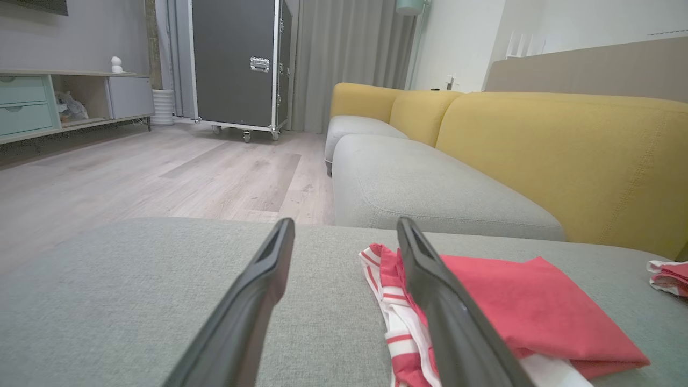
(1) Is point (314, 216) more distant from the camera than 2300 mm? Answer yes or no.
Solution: No.
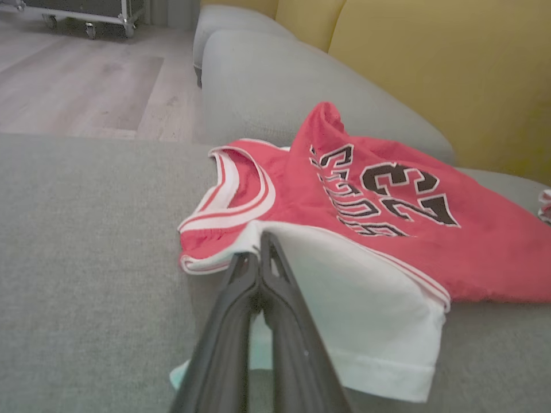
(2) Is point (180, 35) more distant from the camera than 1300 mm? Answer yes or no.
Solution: Yes.
